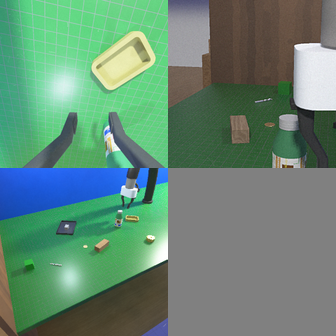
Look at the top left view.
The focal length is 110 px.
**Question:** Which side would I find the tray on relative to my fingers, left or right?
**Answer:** right

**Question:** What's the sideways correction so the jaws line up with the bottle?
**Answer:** right 0.036 m

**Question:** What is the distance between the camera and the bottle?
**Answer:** 0.182 m

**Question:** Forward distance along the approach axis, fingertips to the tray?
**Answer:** 0.086 m

